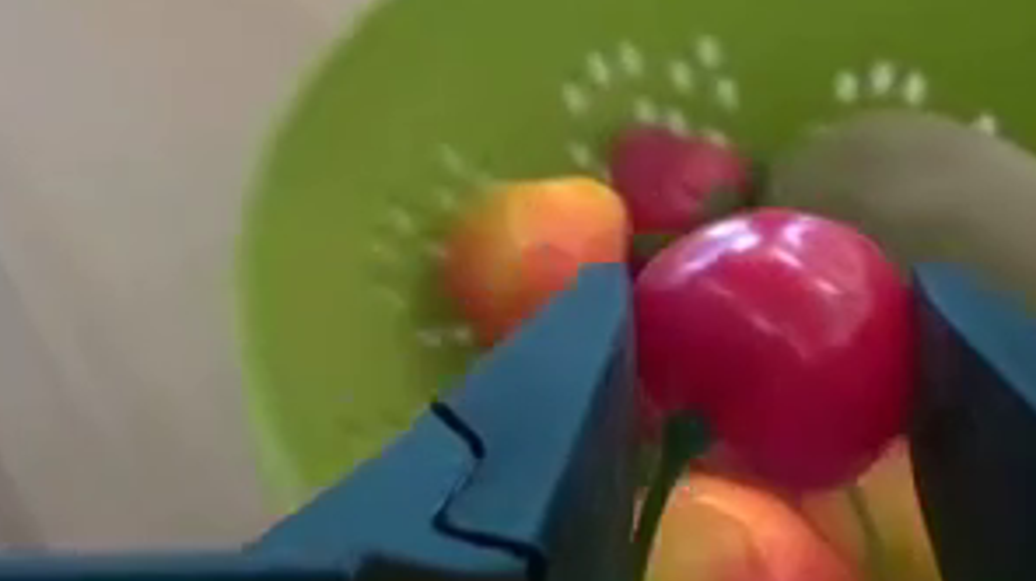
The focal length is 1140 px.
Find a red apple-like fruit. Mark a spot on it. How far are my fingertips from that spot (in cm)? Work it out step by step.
Where the fingertips would meet: at (788, 324), depth ≈ 10.9 cm
Red apple-like fruit: at (775, 341), depth ≈ 9.8 cm
Forward = object depth - fingertip depth = 9.8 - 10.9 = -1.1 cm
Right of the fingertips ≈ -0.2 cm
Down from the fingertips ≈ 0.0 cm
Straight-line distance = sqrt(forward^2 + right^2 + down^2) = sqrt((-1.1)^2 + (-0.2)^2 + 0.0^2) = 1.1 cm
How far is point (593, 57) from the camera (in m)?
0.217
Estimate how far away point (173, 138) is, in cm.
24.9
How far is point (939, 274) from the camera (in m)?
0.102
